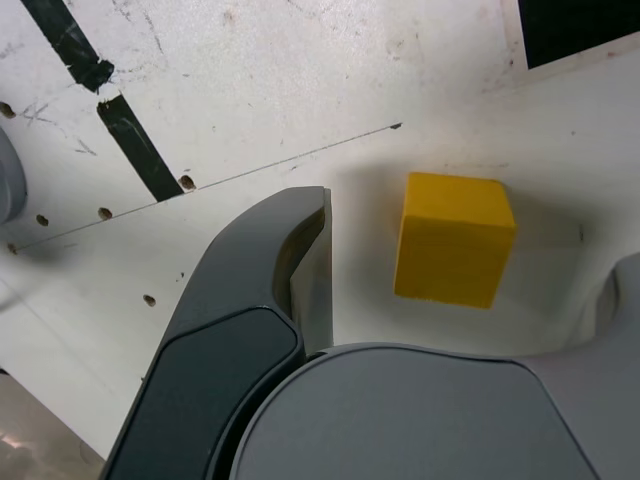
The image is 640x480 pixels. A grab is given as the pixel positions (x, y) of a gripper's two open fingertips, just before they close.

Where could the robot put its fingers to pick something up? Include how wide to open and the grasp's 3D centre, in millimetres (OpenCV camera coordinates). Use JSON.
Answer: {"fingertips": [[376, 216], [522, 232]], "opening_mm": 61, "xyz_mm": [56, -7, 168]}

